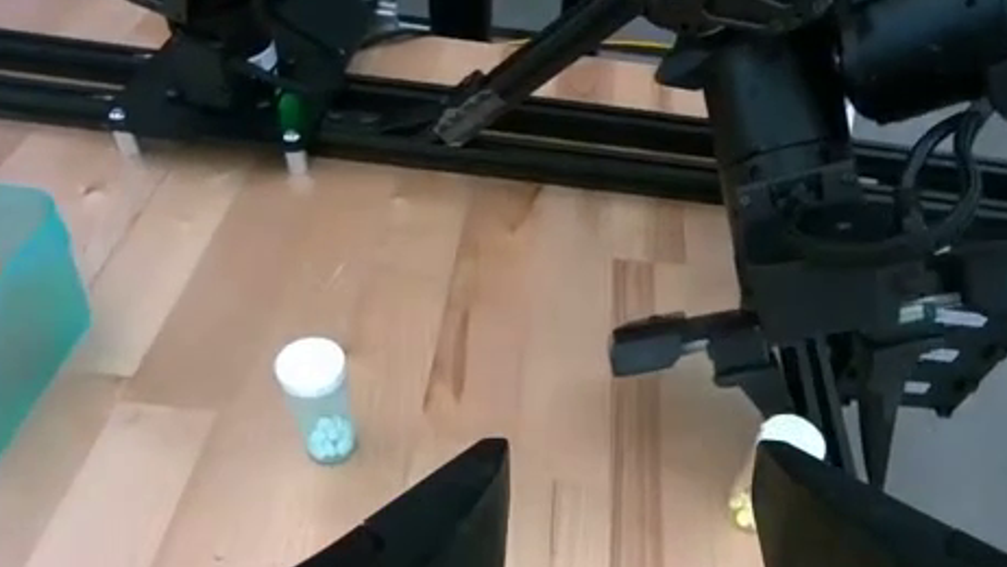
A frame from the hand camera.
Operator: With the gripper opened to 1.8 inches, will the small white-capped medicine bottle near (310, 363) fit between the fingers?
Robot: Yes
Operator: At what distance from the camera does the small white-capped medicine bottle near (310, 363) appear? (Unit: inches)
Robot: 11.2 inches
